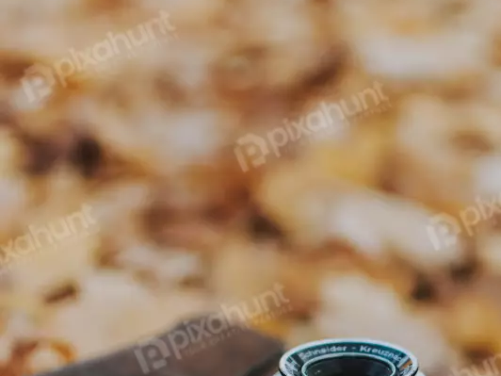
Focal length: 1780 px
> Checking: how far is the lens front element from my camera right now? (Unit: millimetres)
approximately 571 mm
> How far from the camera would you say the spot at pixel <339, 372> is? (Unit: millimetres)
approximately 570 mm
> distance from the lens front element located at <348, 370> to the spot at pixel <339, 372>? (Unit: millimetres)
approximately 3 mm
